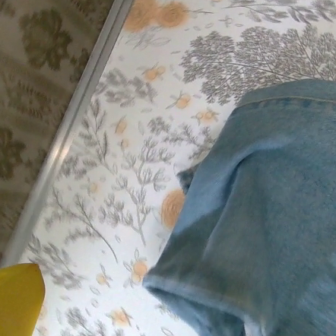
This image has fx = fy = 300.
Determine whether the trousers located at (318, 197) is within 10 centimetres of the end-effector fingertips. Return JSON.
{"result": false}
